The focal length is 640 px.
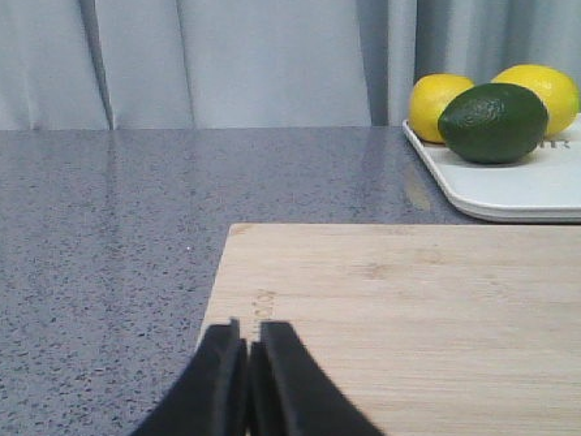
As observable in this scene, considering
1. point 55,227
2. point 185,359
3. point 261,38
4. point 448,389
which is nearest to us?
point 448,389

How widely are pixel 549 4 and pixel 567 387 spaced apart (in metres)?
0.536

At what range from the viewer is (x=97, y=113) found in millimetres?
681

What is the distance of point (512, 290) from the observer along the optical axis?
0.311 metres

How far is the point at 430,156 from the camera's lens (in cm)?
52.5

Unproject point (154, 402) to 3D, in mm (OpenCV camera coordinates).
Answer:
(-54, 74, 253)

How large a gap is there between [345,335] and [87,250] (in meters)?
0.194

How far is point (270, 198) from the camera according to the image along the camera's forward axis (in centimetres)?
48.2

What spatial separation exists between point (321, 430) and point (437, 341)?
7.83 inches

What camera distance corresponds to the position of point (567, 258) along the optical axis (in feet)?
1.132

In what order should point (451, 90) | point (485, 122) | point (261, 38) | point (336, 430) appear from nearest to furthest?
1. point (336, 430)
2. point (485, 122)
3. point (451, 90)
4. point (261, 38)

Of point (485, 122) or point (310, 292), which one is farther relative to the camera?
point (485, 122)

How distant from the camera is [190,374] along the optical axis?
9.9 centimetres

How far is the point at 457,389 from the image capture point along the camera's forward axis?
9.44 inches

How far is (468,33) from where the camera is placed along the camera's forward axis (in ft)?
2.203

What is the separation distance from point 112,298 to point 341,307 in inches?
4.88

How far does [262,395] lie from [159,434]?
2.9 centimetres

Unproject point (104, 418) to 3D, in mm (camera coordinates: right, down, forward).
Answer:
(-72, 78, 244)

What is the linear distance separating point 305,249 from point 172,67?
0.380 m

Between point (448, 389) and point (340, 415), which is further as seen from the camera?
point (448, 389)

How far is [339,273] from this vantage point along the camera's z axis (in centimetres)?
32.5

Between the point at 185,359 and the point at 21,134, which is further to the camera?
the point at 21,134

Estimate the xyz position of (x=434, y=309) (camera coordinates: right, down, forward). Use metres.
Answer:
(0.065, 0.041, 0.293)
